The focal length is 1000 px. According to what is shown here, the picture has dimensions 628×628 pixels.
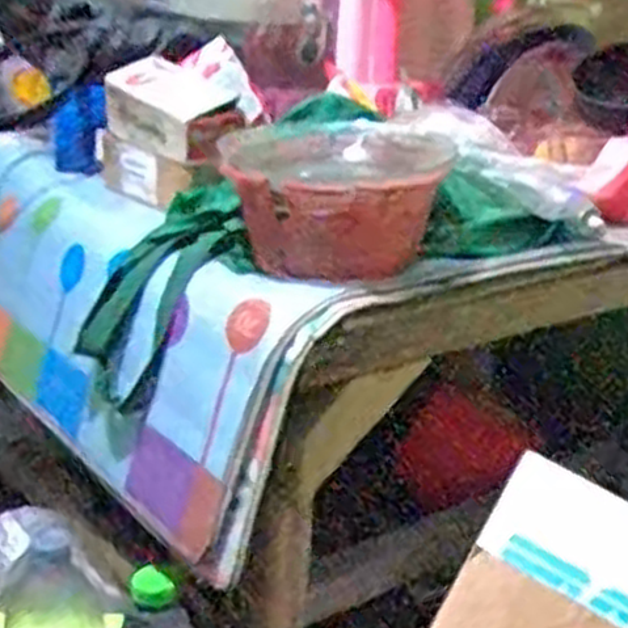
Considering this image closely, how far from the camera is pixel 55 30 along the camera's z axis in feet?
3.98

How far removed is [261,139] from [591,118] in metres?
0.43

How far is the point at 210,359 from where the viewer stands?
2.843ft

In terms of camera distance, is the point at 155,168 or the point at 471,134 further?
the point at 155,168

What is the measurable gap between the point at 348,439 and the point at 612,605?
25.1cm

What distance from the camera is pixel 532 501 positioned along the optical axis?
0.85 m

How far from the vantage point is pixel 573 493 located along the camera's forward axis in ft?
2.89

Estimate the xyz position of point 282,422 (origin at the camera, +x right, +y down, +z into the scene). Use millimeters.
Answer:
(-25, 87, 807)

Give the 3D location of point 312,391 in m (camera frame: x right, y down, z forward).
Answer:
(-0.001, 0.061, 0.805)

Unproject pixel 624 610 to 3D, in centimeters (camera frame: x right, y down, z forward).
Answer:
(24.8, 23.6, 79.4)

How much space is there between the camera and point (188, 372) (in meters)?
0.88

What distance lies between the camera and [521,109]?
47.32 inches

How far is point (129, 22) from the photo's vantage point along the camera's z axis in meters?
1.18

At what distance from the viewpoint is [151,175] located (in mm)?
1100

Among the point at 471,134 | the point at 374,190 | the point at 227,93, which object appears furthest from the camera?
the point at 227,93

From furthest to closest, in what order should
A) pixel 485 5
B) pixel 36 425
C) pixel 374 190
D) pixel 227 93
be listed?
pixel 485 5
pixel 36 425
pixel 227 93
pixel 374 190

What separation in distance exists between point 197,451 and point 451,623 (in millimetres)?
264

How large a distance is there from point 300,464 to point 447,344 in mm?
182

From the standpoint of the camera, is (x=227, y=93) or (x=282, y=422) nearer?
(x=282, y=422)

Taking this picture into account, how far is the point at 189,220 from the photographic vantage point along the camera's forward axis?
38.57 inches

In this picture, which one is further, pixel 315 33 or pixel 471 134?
pixel 315 33

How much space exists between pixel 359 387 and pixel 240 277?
0.14 metres

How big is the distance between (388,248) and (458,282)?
0.281 ft
